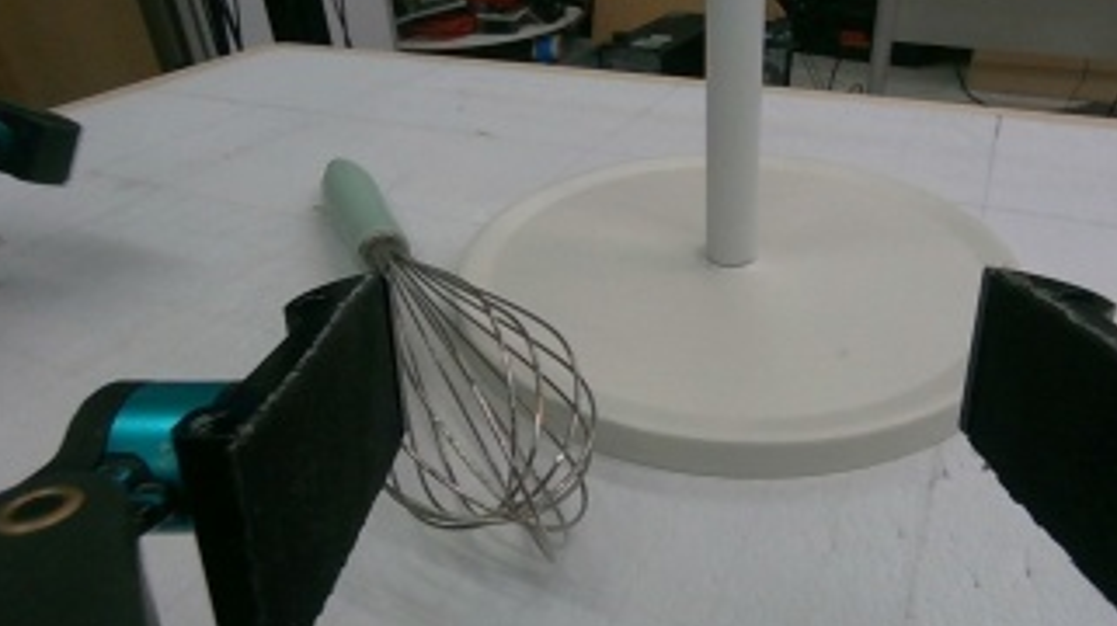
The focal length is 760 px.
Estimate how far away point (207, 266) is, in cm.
32.9
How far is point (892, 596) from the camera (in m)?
0.174
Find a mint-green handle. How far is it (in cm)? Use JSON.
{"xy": [367, 224], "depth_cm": 30.1}
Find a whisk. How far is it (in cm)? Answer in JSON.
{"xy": [499, 401], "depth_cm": 23.8}
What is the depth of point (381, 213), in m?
0.310
